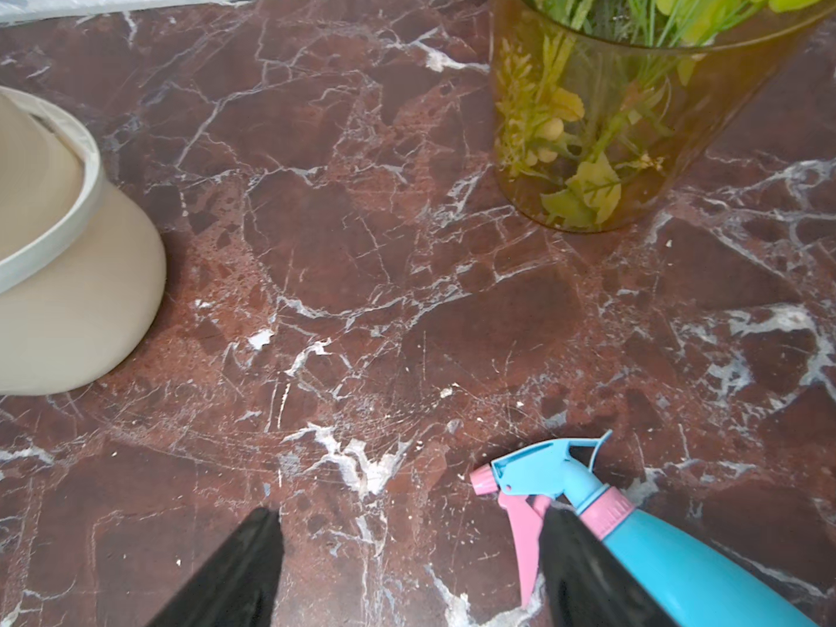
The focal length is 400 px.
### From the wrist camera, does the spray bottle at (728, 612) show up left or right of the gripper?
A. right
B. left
A

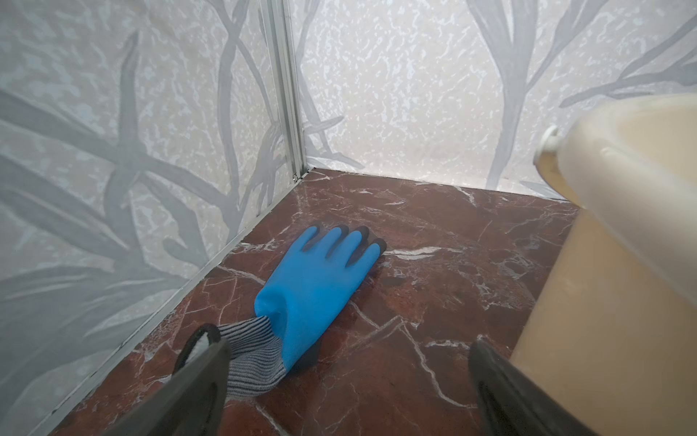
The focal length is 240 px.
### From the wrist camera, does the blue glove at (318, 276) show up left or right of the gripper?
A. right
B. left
B

